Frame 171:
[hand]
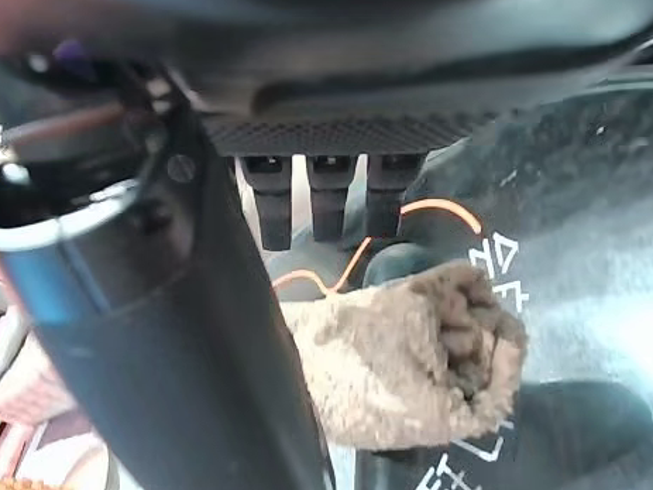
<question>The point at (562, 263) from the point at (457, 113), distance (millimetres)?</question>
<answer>139 mm.</answer>
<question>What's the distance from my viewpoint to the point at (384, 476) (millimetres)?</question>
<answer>182 mm.</answer>
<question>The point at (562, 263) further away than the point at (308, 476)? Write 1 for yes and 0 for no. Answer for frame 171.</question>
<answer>1</answer>
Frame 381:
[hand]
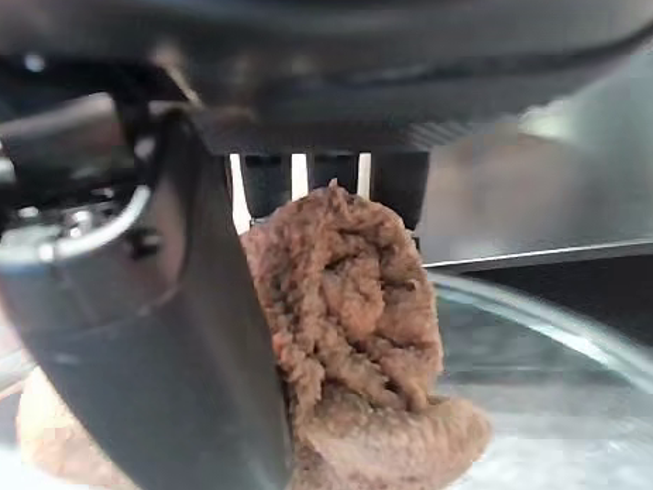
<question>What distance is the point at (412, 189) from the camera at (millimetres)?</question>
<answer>123 mm.</answer>
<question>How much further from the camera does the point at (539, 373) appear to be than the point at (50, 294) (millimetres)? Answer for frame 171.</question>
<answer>113 mm.</answer>
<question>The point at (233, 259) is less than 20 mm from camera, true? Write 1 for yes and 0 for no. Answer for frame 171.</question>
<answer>0</answer>
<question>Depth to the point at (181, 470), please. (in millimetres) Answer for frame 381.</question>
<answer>67 mm.</answer>
